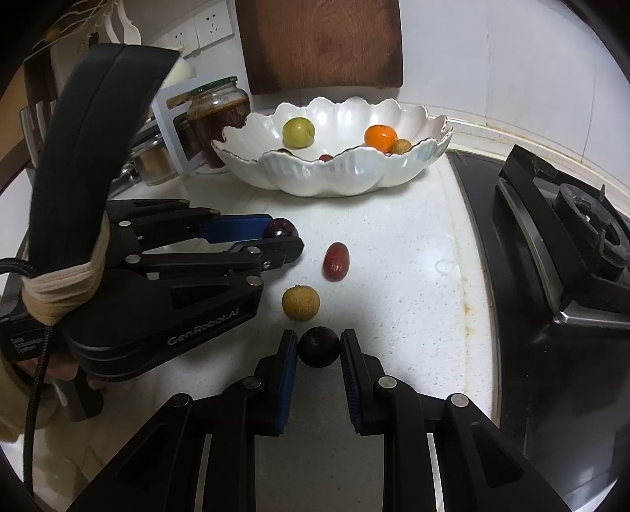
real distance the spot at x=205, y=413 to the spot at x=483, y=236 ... 0.228 meters.
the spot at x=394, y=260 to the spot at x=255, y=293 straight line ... 0.115 meters.
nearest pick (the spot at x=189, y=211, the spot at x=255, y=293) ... The spot at x=255, y=293.
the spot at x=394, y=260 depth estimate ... 0.175 meters.
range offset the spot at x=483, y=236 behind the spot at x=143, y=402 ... 0.059 meters.
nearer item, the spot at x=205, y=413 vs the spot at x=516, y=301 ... The spot at x=205, y=413.
